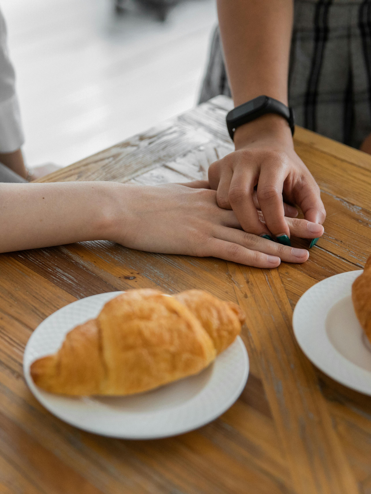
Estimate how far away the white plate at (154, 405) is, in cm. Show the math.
Edge pixels: (31, 333), (227, 410)
Real size ≈ 17.5 cm
Size in the image = √((227 - 31)² + (410 - 333)²) = 211 px
Focal length ≈ 540 px
Depth = focal length × real size / size in the image = 540 × 17.5 / 211 = 44.8 cm
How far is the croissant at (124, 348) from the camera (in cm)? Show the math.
Edge pixels: (32, 380), (239, 307)
Real size ≈ 18.0 cm
Size in the image = √((239 - 32)² + (380 - 307)²) = 219 px
Depth = focal length × real size / size in the image = 540 × 18.0 / 219 = 44.4 cm
